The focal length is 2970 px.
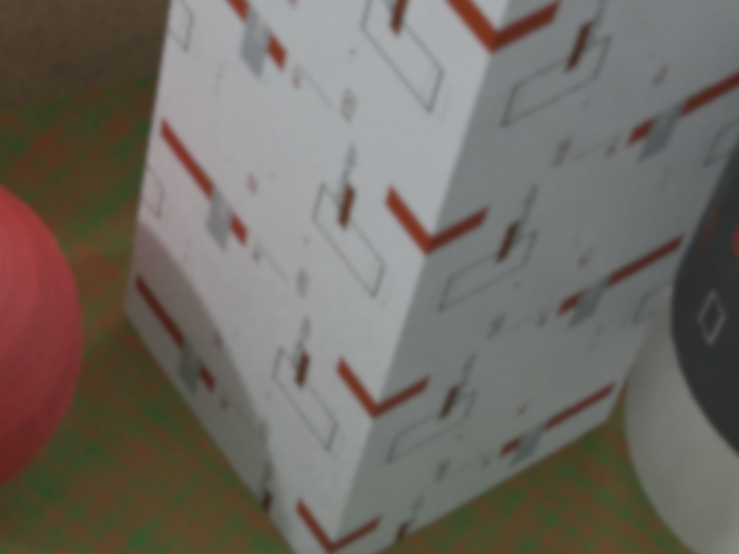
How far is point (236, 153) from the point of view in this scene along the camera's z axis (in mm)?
511

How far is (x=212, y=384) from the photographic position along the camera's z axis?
0.57 meters

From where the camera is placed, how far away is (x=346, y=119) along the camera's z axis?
1.534 feet

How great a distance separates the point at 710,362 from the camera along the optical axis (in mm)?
550

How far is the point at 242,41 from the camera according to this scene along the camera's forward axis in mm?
488

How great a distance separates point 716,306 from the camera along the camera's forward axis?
54.2 centimetres
